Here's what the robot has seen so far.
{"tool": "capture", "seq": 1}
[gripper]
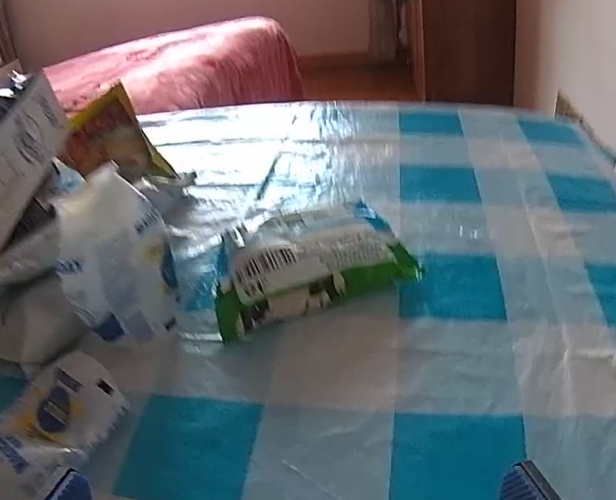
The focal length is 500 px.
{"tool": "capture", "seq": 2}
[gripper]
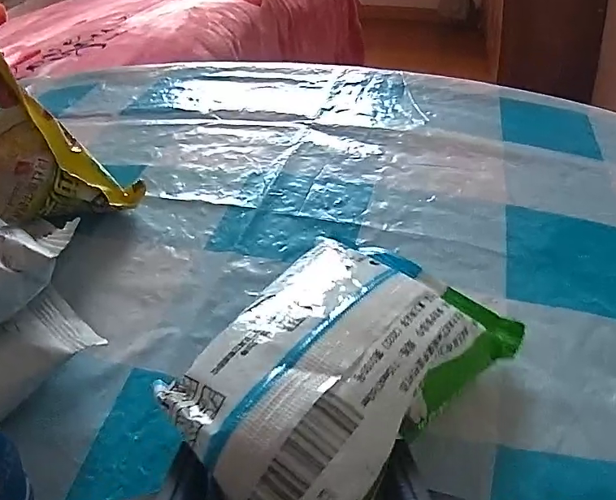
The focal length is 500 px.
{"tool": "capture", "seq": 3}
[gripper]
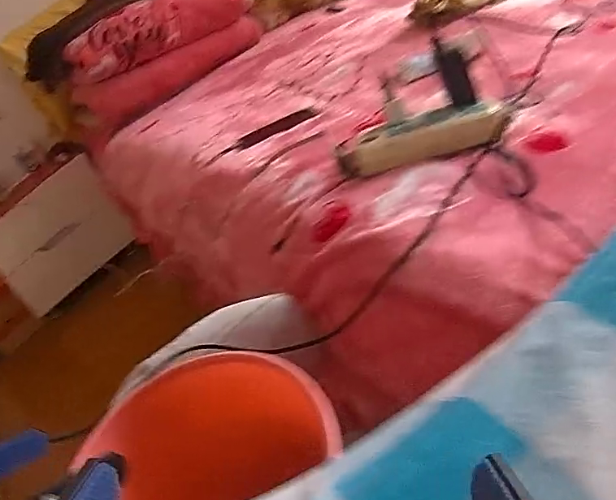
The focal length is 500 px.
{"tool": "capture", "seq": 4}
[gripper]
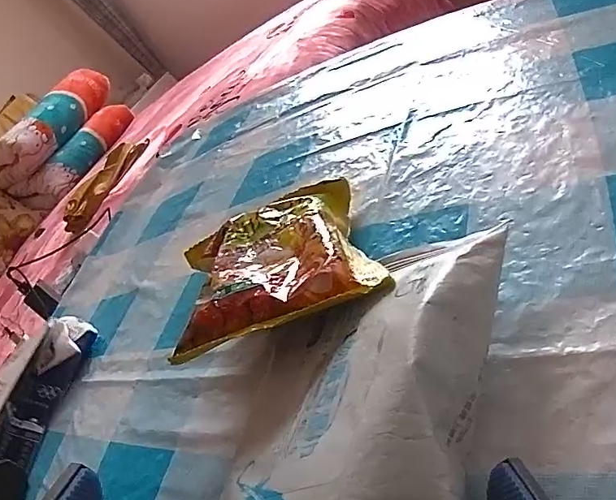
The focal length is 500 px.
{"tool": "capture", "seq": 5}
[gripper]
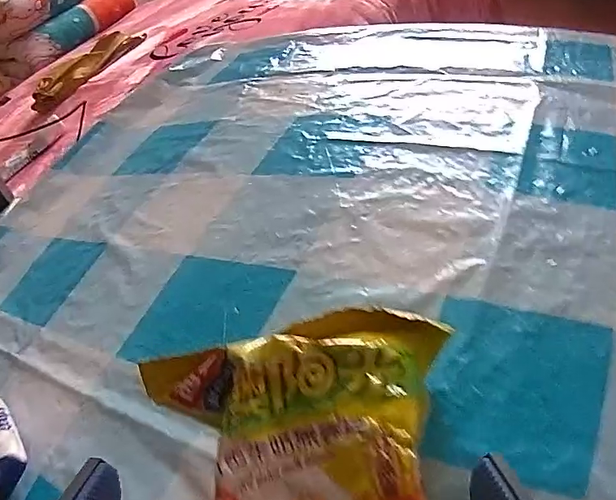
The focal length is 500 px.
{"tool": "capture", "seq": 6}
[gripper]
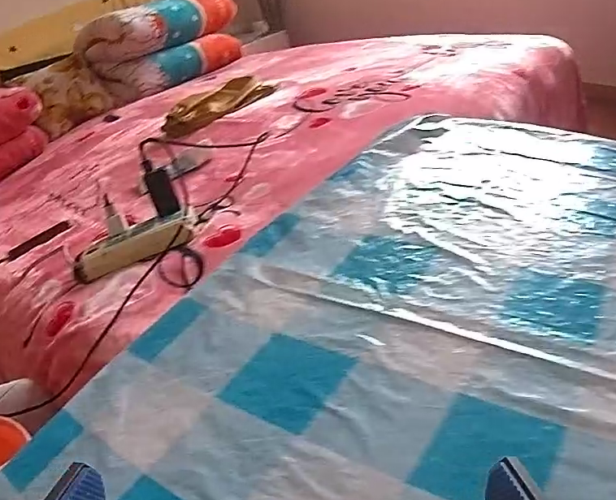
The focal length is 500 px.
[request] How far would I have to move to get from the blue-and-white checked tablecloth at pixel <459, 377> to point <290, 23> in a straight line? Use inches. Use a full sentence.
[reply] Taking depth into account, the blue-and-white checked tablecloth at pixel <459, 377> and point <290, 23> are 127.4 inches apart.
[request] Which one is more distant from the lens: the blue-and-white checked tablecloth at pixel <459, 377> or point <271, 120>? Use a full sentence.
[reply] From the camera's viewpoint, the farther of the blue-and-white checked tablecloth at pixel <459, 377> and point <271, 120> is point <271, 120>.
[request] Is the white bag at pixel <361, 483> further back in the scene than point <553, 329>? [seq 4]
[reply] No
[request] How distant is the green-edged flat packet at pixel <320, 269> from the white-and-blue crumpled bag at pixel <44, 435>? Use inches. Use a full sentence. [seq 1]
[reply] The straight-line distance between the white-and-blue crumpled bag at pixel <44, 435> and the green-edged flat packet at pixel <320, 269> is 6.0 inches.
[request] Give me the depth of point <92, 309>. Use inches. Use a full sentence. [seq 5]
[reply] From where the picture was taken, point <92, 309> is about 8.3 inches away.
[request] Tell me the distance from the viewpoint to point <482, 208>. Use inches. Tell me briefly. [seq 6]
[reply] The camera sees point <482, 208> at a depth of 14.3 inches.
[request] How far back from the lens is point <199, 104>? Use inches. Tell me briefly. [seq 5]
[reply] The camera sees point <199, 104> at a depth of 13.3 inches.
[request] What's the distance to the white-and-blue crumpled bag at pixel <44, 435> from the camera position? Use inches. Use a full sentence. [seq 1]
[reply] The white-and-blue crumpled bag at pixel <44, 435> has a depth from the camera of 7.3 inches.
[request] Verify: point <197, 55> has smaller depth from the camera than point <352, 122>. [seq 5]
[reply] No
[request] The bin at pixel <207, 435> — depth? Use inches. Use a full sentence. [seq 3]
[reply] The distance from the camera to the bin at pixel <207, 435> is 15.4 inches.
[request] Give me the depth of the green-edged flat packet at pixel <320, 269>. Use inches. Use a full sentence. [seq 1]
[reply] The distance between the camera and the green-edged flat packet at pixel <320, 269> comes out to 9.7 inches.
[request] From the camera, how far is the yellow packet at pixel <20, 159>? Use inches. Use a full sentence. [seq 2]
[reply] Looking through the camera, the yellow packet at pixel <20, 159> is about 6.8 inches away.
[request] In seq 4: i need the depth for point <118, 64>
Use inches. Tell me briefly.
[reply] Point <118, 64> is at a depth of 119.5 inches.
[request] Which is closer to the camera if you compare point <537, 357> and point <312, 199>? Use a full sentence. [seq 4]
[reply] Between point <537, 357> and point <312, 199>, the one more in the foreground is point <537, 357>.
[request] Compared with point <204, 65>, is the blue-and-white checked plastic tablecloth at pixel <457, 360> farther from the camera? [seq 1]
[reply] No
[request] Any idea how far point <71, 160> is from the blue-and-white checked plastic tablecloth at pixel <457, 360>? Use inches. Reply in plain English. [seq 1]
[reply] Straight-line distance, point <71, 160> to the blue-and-white checked plastic tablecloth at pixel <457, 360>: 11.5 inches.
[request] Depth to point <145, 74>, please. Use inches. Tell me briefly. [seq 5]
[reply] The depth of point <145, 74> is 34.4 inches.
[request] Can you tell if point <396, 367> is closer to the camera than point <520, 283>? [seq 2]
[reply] Yes
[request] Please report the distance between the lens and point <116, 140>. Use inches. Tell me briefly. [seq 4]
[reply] The depth of point <116, 140> is 87.4 inches.
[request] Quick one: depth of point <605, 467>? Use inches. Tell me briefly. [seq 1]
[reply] The camera is separated from point <605, 467> by 6.5 inches.
